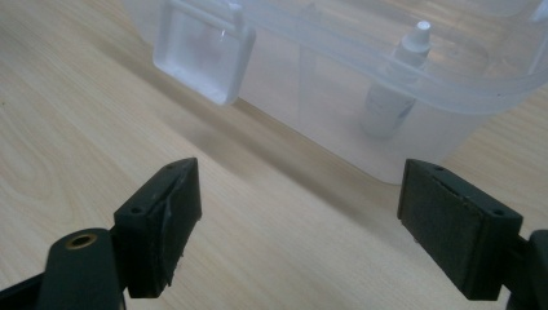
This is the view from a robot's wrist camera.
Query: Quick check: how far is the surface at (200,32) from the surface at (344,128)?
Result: 12.2 cm
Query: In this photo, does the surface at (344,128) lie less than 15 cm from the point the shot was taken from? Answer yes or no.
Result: no
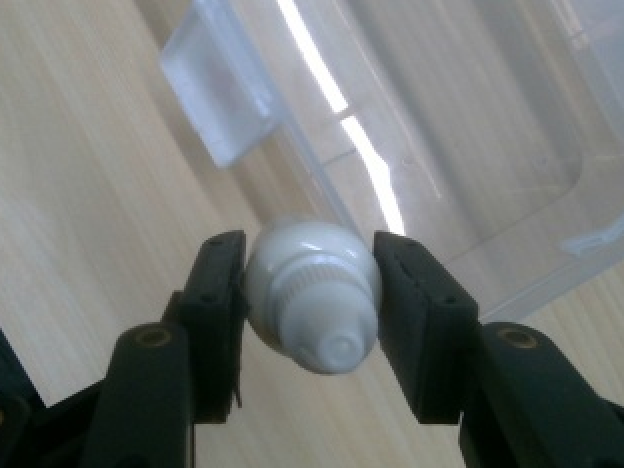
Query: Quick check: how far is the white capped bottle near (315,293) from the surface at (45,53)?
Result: 28.3 cm
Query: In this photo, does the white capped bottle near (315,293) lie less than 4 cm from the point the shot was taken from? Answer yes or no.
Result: no
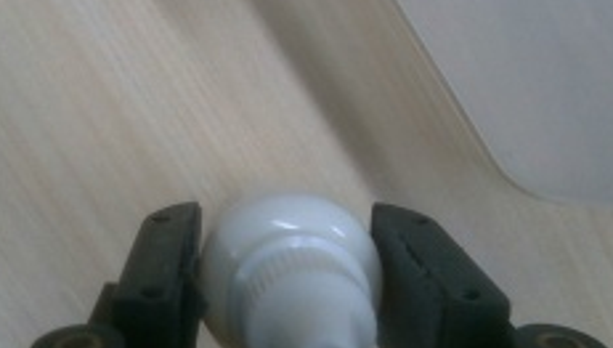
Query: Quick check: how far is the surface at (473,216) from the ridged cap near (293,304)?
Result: 11.3 cm
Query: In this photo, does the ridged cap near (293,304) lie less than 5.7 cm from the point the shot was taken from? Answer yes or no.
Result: no
